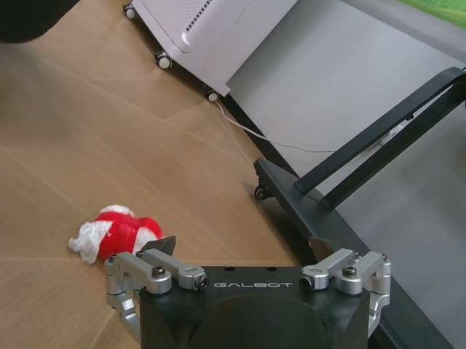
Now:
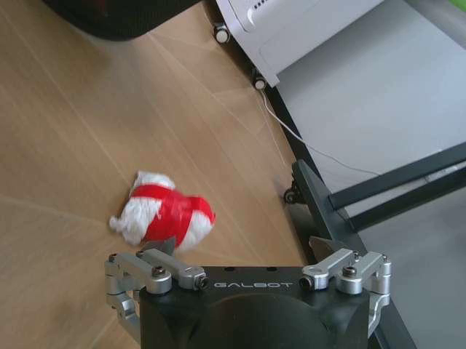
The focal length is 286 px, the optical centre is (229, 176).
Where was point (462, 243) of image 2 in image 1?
[426, 193]
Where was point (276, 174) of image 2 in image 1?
[244, 176]
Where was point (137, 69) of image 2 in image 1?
[83, 118]
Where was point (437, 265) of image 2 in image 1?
[410, 218]
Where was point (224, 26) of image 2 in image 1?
[164, 53]
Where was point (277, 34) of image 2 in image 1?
[215, 48]
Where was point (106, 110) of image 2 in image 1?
[60, 163]
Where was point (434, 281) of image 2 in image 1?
[412, 234]
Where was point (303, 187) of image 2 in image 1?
[267, 182]
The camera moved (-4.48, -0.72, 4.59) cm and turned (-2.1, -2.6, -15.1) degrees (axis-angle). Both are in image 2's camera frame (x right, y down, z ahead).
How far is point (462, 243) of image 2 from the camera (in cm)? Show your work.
Match in image 1: (426, 193)
Lens distortion: small
Without the rotation = (426, 193) rotated by (2.1, 2.6, 15.1) degrees = (434, 237)
Shift in x = 434 - 462 = -28 px
Pixels from centre = 434 - 229 = 205 px
Depth = (focal length * move right - pixels from centre * move ahead) / shift = (286 * (-4.48) - 205 * 4.59) / (-28) = (-1281.28 - 940.95) / (-28) = -2222.23 / (-28) = 79.4 cm
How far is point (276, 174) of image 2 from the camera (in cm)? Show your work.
Match in image 1: (244, 176)
Lens distortion: small
Without the rotation = (244, 176) rotated by (2.1, 2.6, 15.1) degrees = (258, 171)
Shift in x = 258 - 276 = -18 px
Pixels from centre = 258 - 229 = 29 px
Depth = (focal length * move right - pixels from centre * move ahead) / shift = (286 * (-4.48) - 29 * 4.59) / (-18) = (-1281.28 - 133.11) / (-18) = -1414.39 / (-18) = 78.6 cm
